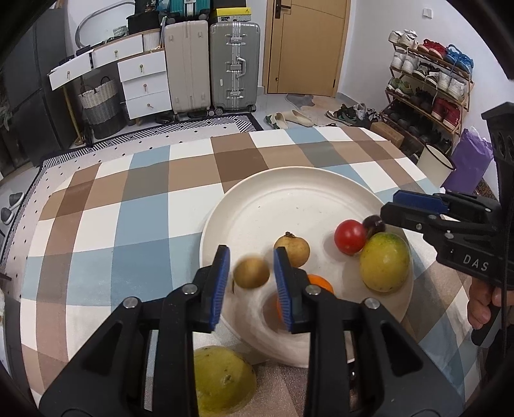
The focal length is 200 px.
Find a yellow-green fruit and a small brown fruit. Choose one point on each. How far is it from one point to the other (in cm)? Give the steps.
Yellow-green fruit: pixel (384, 259), depth ≈ 12.2 cm
Small brown fruit: pixel (297, 246), depth ≈ 14.7 cm
Offset in the image plane ≈ 6.8 cm
Depth offset = 14.7 - 12.2 = 2.5 cm
Straight-line distance = sqrt(offset in the image plane^2 + depth offset^2) = sqrt(6.8^2 + 2.5^2) = 7.2 cm
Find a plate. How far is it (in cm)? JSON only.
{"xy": [304, 201], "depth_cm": 21.3}
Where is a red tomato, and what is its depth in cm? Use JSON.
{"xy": [350, 233], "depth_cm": 15.6}
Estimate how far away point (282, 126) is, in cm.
123.5
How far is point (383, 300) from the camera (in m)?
0.133
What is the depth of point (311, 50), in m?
1.548
